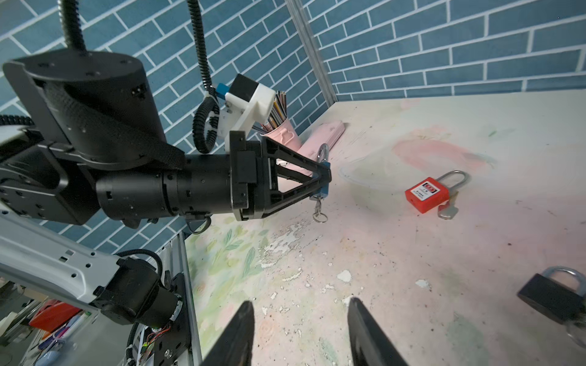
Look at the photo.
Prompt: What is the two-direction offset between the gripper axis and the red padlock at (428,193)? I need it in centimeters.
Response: right: 20.1 centimeters, down: 5.6 centimeters

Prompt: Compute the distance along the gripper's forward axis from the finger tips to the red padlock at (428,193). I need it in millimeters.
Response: 215 millimeters

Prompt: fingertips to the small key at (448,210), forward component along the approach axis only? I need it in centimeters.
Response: 19.4 centimeters

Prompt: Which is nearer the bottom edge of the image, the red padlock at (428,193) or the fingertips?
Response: the fingertips

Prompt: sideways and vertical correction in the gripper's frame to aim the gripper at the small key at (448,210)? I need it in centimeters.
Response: right: 22.3 centimeters, down: 7.1 centimeters

